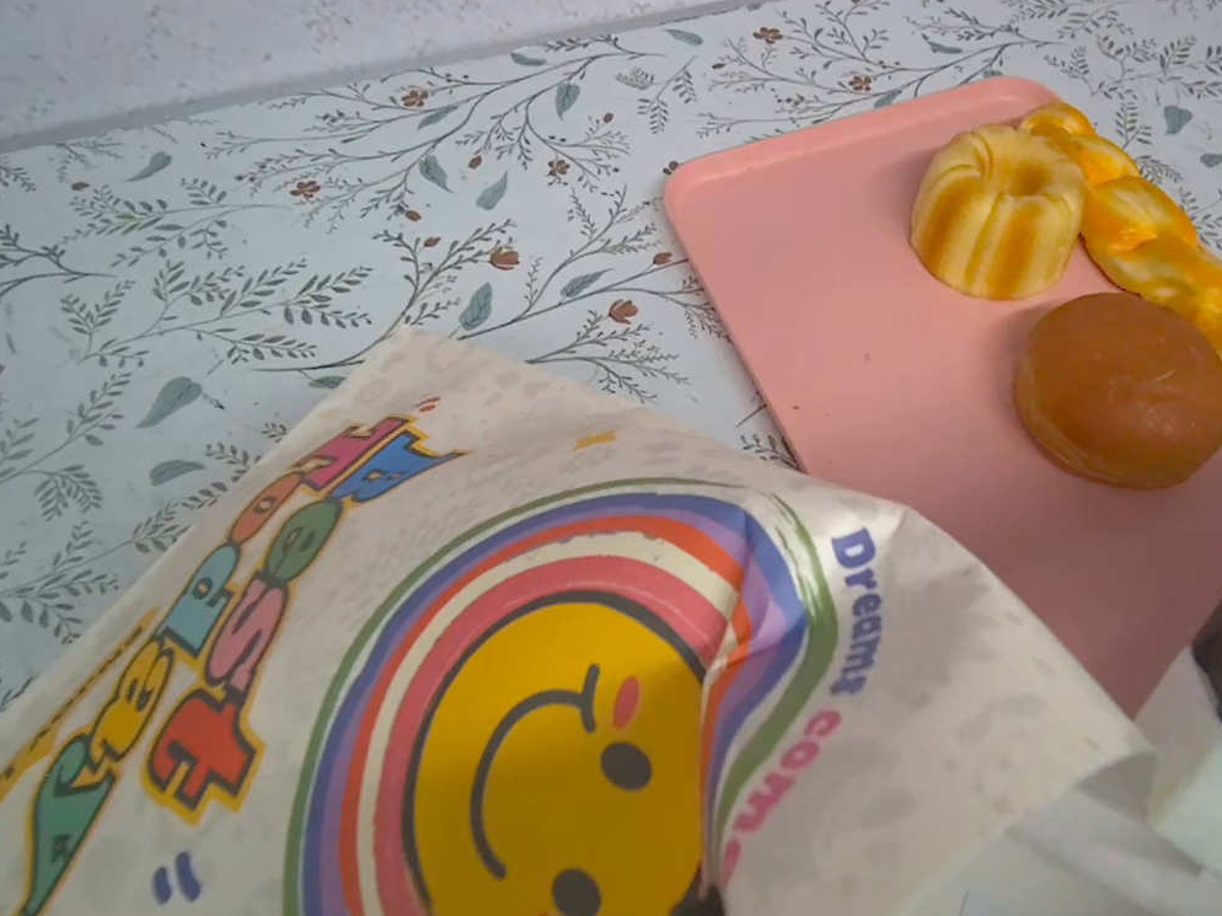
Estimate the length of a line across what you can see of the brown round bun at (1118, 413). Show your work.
Actual size ≈ 8.2 cm
Opposite edges: (1096, 480), (1155, 304)
Apparent size = √((1155 − 1096)² + (480 − 304)²) = 186 px
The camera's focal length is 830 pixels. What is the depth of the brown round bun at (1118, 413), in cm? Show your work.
Distance from the camera = focal length × actual size / apparent size = 830 × 8.2 / 186 = 36.6 cm
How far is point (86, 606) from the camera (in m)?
0.34
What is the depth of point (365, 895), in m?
0.13
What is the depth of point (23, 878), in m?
0.17
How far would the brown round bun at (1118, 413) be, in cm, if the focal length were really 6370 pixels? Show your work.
Distance from the camera = focal length × actual size / apparent size = 6370 × 8.2 / 186 = 280.8 cm
